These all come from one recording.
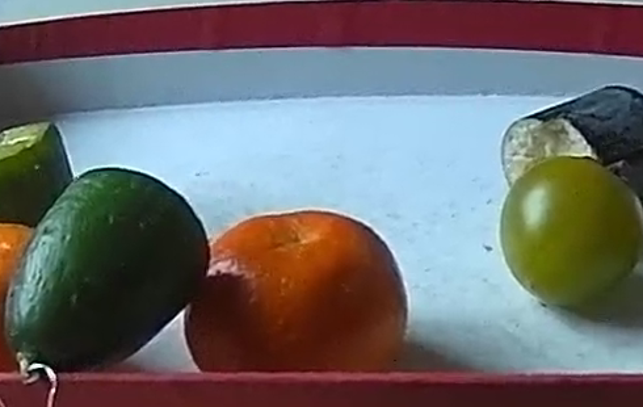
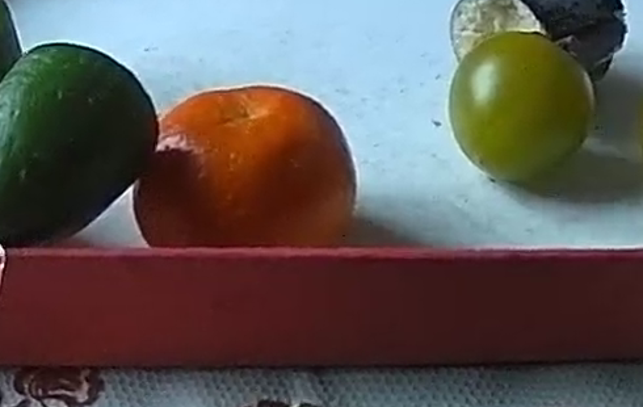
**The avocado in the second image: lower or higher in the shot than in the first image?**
Higher.

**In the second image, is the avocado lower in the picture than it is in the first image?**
No.

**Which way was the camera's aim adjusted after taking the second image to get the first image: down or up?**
Up.

